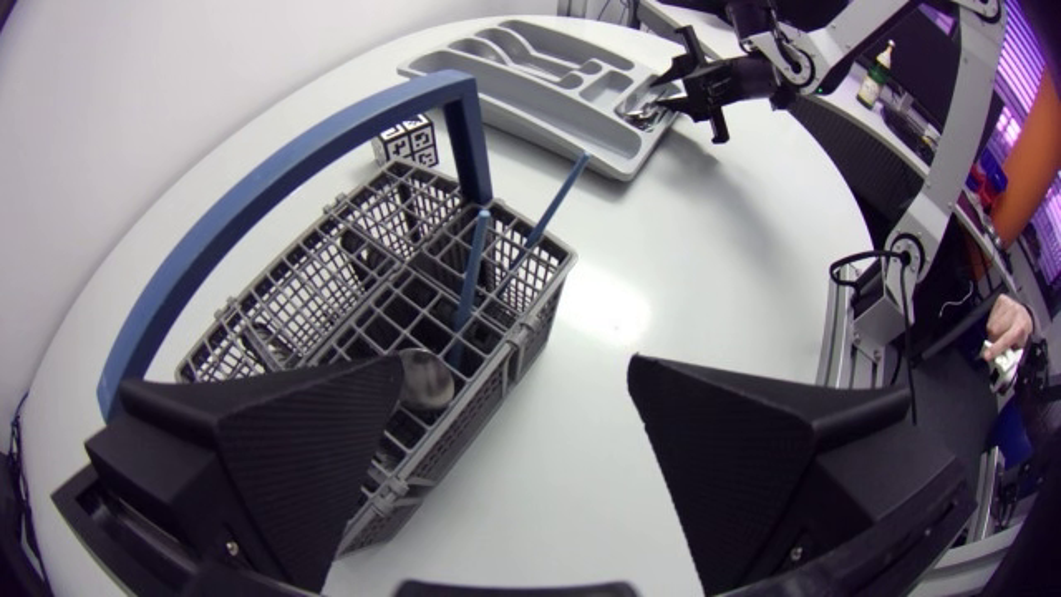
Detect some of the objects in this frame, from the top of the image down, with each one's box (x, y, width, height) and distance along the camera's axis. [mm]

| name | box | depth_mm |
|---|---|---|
| gray cutlery tray | [398, 20, 280, 161] | 441 |
| black and white marker cube | [373, 114, 66, 53] | 378 |
| blue handled utensil | [449, 209, 42, 159] | 157 |
| metal spoon | [398, 348, 56, 62] | 149 |

